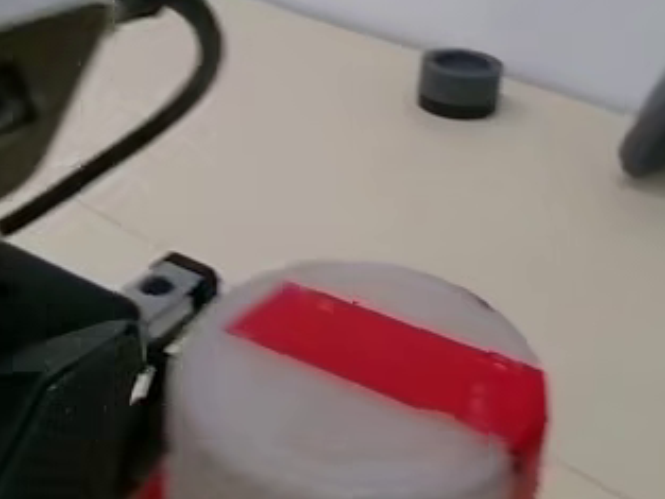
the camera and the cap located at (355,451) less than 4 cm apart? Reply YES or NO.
NO
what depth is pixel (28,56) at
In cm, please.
Somewhere near 10.1 cm.
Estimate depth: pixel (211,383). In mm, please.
About 97 mm from the camera.
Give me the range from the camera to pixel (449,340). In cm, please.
Its depth is about 9.8 cm.
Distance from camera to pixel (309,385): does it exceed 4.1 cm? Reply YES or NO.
YES
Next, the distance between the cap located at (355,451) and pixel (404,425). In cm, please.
I get 0.6 cm.
